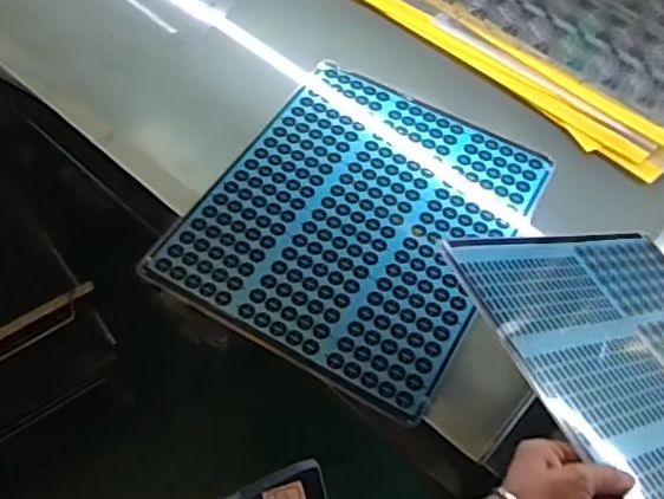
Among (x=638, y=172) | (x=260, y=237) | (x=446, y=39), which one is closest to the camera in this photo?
(x=260, y=237)

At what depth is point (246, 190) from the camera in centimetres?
83.3

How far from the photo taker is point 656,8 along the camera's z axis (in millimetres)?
1062

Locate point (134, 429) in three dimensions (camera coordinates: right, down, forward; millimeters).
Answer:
(-392, 357, 1374)

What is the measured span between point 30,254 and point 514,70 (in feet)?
3.036

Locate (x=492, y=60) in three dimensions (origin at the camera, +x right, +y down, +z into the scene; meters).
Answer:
(0.228, -0.268, 0.986)

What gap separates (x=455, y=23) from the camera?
3.346 feet

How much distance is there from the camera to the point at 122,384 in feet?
4.547

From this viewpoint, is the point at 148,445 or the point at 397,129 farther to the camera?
the point at 148,445

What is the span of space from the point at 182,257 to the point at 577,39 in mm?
659

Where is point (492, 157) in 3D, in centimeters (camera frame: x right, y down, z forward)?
(20.5, -11.7, 88.6)

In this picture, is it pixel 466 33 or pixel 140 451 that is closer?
pixel 466 33

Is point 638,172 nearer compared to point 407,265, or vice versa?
point 407,265

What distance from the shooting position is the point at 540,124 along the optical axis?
0.943 m

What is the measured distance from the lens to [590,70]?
96.4 cm

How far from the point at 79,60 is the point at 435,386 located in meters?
0.617

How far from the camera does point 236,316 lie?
0.737 meters

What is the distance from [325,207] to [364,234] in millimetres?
59

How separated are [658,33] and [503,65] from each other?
0.847 feet

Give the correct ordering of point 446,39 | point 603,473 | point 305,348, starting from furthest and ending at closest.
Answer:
point 446,39 > point 305,348 > point 603,473

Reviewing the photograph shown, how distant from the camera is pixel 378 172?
864mm

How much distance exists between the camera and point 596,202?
89.0 centimetres

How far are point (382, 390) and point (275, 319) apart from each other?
0.134 m
